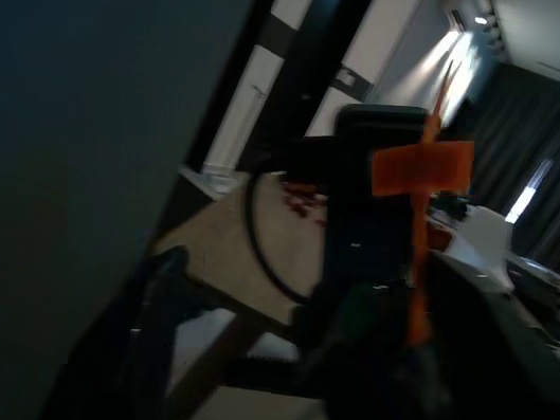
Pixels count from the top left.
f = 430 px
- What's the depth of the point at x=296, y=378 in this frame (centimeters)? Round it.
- 16 centimeters or so.
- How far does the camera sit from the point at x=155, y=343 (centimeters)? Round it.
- The point at x=155, y=343 sits about 8 centimeters away.
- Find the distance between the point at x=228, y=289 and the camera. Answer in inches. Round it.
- 17 inches from the camera.
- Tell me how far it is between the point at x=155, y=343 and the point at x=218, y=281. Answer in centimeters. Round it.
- roughly 35 centimeters
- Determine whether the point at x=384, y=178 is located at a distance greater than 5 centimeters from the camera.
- Yes
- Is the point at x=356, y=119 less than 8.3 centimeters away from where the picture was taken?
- No
